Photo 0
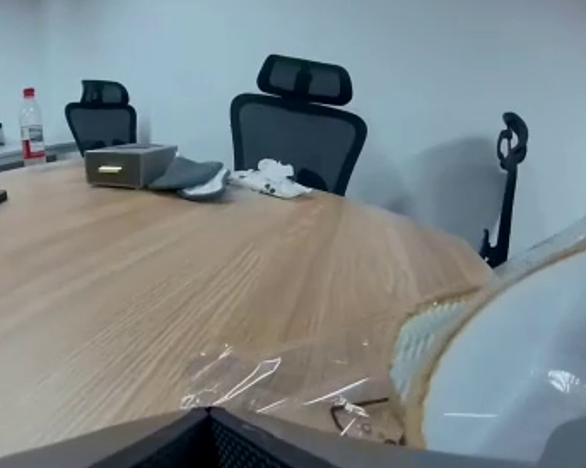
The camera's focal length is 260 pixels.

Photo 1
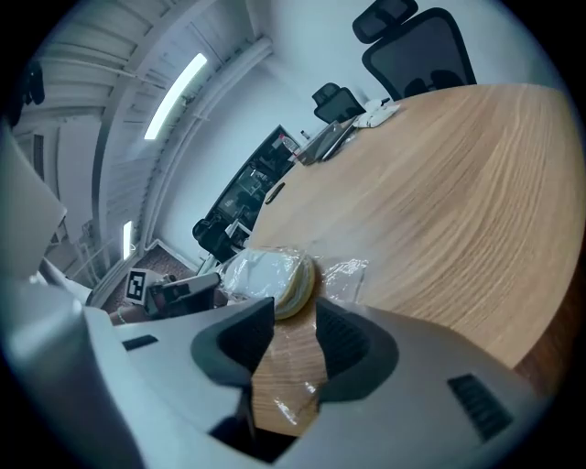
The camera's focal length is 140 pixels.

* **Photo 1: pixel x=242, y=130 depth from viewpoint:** 232.3 cm
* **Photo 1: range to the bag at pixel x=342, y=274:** 13.2 cm
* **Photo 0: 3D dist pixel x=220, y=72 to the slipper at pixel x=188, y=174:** 137.7 cm
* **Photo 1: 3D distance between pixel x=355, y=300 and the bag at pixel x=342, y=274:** 3.2 cm
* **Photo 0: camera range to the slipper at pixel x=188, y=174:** 45.5 cm
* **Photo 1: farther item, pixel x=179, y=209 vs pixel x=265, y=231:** Pixel x=179, y=209
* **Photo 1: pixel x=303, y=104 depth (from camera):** 212.7 cm
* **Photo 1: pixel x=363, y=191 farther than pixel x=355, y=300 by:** 8.3 cm
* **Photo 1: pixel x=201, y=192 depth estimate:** 285.5 cm
